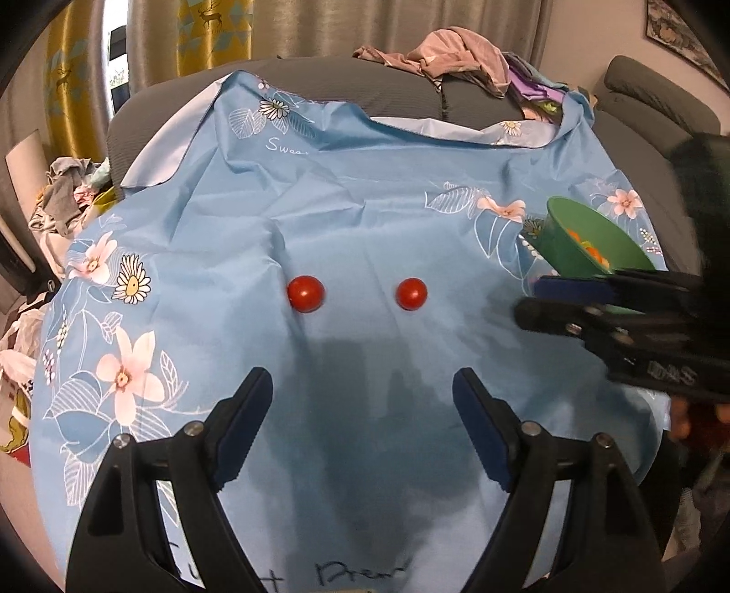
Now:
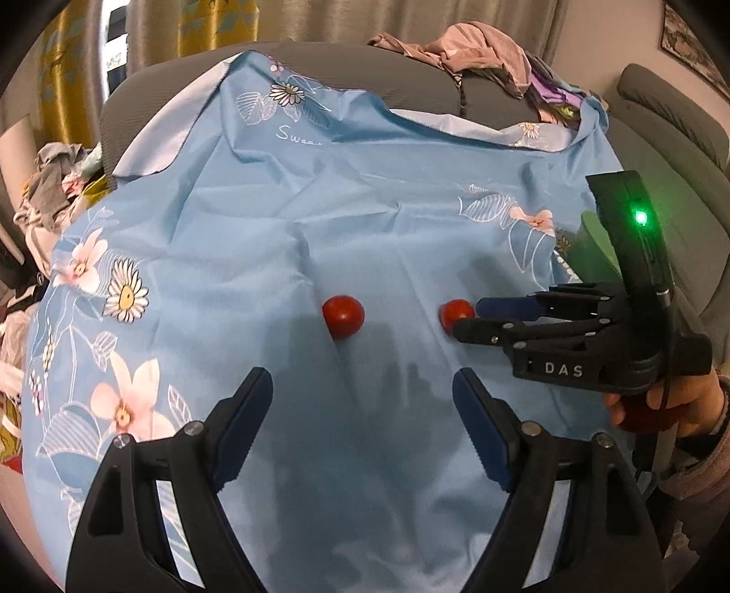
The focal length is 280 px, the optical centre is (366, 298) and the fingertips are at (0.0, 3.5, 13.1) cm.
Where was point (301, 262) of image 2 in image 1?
[273, 251]
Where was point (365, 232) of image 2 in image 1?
[335, 226]
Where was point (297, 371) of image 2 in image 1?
[266, 339]
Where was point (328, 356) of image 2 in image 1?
[291, 327]
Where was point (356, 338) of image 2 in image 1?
[318, 312]
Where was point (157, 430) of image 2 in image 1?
[149, 388]
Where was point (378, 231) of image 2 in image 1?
[347, 225]
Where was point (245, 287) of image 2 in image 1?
[227, 271]
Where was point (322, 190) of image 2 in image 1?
[299, 192]
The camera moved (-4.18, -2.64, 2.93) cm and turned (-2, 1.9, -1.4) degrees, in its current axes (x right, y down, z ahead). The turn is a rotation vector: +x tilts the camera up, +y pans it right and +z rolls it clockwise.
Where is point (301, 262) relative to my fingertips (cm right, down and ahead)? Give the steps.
Match in image 1: (273, 251)
Lens distortion: too large to triangulate
Depth ≈ 20.5 cm
Right of the camera = (x − centre x) × depth / focal length = (301 − 366) × 20.5 / 280 = -4.8 cm
Down from the camera = (y − centre y) × depth / focal length = (262 − 298) × 20.5 / 280 = -2.6 cm
From the fingertips = (right, down, depth) − fingertips = (-4.8, -2.6, 20.5) − (0.0, 3.5, 13.1) = (-4.8, -6.1, 7.4) cm
Between the fingers? no
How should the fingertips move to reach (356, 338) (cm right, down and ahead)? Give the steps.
Match in image 1: (318, 312)
Lens distortion: small
With the camera's turn undone = (318, 312) rotated by (2, -1.9, 1.4) degrees = (308, 301)
Parallax in x = 308 − 356 = -48 px
Pixels from centre = 308 − 366 = -58 px
Depth = (focal length × move right − pixels from centre × move ahead) / parallax = (280 × (-4.18) − (-58) × 2.93) / (-48) = (-1170.4 − (-169.94)) / (-48) = -1000.46 / (-48) = 20.8 cm
Right of the camera = (x − centre x) × depth / focal length = (356 − 366) × 20.8 / 280 = -0.7 cm
Down from the camera = (y − centre y) × depth / focal length = (338 − 298) × 20.8 / 280 = 3.0 cm
From the fingertips = (right, down, depth) − fingertips = (-0.7, 3.0, 20.8) − (0.0, 3.5, 13.1) = (-0.7, -0.5, 7.7) cm
Between the fingers? no
